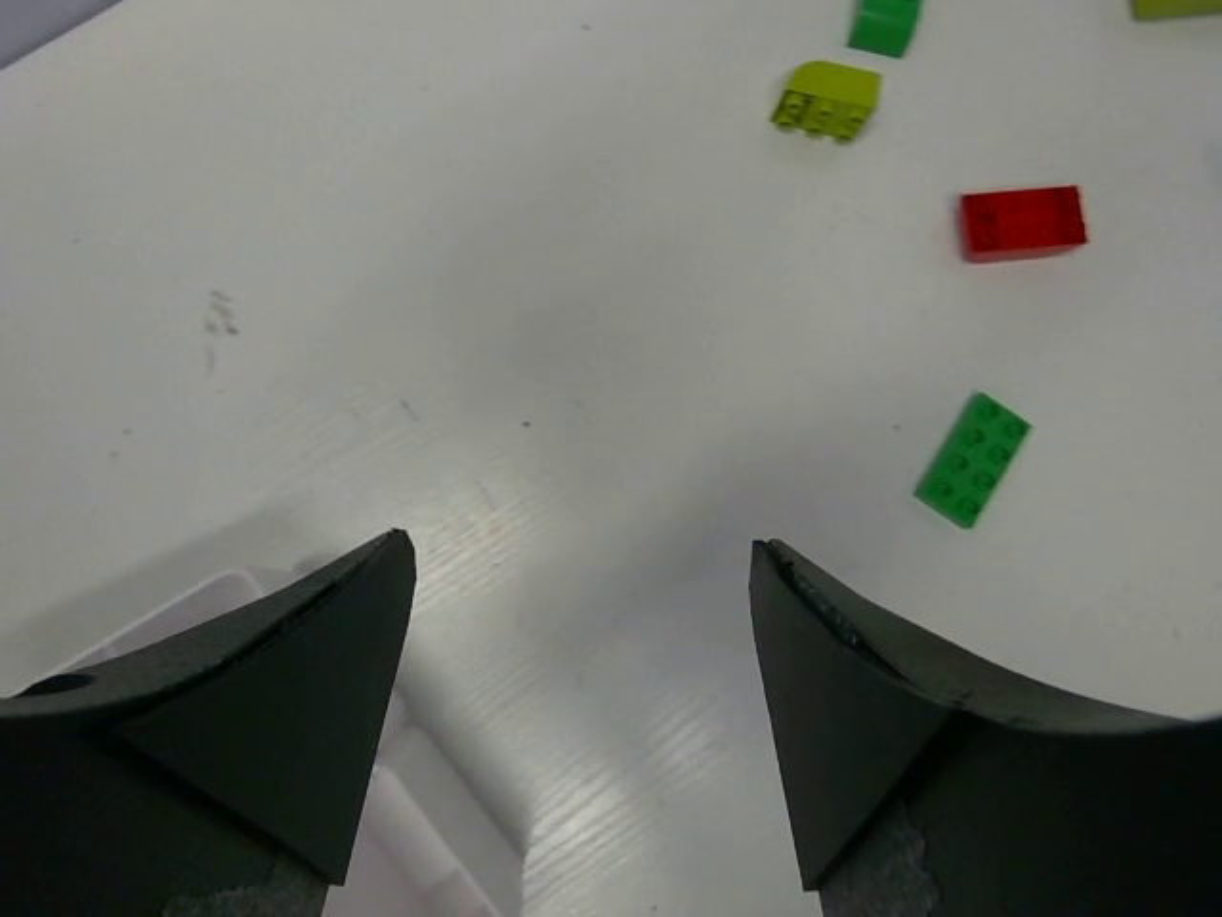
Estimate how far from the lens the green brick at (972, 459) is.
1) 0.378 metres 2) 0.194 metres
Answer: 1
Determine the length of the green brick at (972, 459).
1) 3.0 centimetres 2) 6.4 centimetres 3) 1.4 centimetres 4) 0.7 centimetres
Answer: 2
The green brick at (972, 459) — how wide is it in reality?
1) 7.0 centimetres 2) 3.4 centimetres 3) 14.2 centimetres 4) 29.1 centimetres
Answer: 2
